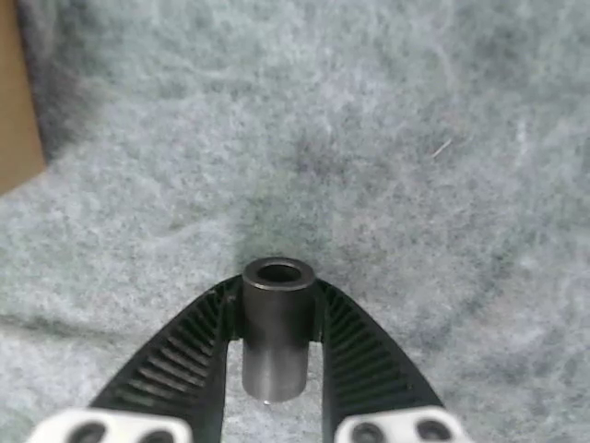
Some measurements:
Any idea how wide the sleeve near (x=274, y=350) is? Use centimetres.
1.9 cm

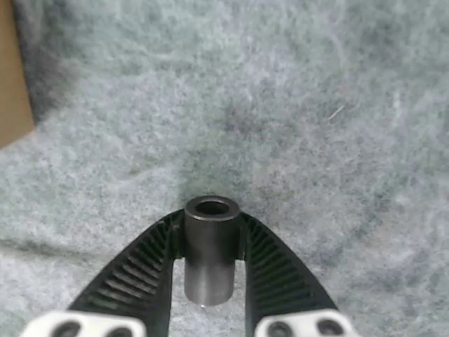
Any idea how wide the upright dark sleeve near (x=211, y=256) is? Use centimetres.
1.9 cm

